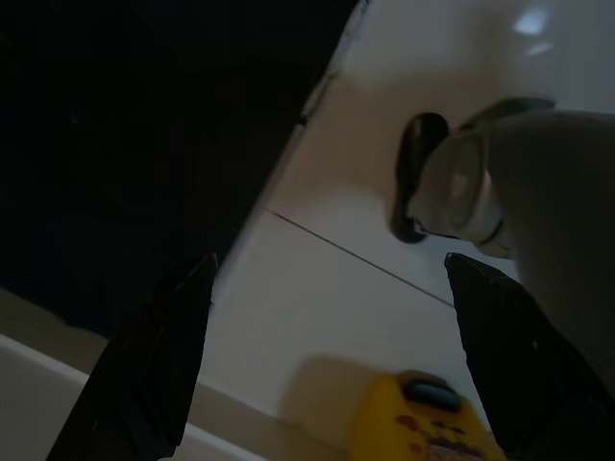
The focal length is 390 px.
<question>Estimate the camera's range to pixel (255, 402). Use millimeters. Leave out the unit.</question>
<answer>696</answer>
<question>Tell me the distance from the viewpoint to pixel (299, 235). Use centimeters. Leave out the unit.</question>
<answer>61.5</answer>
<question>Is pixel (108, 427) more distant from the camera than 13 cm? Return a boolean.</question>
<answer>false</answer>
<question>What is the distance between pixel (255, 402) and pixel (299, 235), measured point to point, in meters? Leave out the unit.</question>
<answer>0.325</answer>
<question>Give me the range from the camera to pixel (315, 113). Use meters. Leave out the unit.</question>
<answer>0.561</answer>
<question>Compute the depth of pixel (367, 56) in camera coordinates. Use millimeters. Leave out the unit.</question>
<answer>540</answer>
